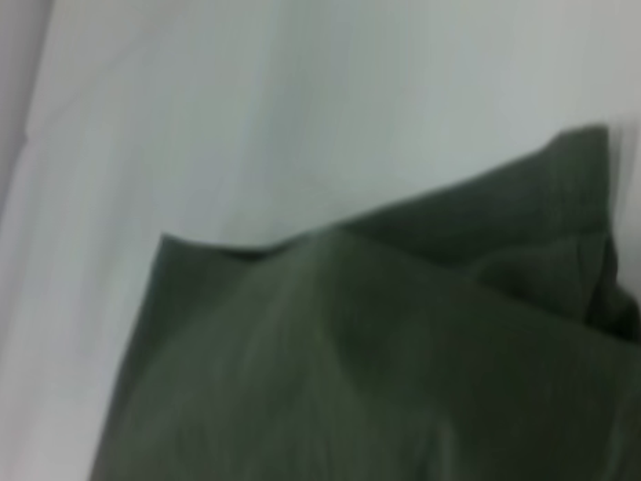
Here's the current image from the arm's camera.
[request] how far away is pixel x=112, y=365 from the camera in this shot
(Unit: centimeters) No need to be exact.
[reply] 53cm.
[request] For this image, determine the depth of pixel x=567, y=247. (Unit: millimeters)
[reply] 261mm.
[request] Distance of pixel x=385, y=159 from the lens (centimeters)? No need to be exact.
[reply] 36cm.
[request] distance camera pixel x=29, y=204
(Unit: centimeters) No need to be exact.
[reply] 84cm.
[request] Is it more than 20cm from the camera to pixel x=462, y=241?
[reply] Yep.
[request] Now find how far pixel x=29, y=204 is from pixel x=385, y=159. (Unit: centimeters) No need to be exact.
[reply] 58cm.
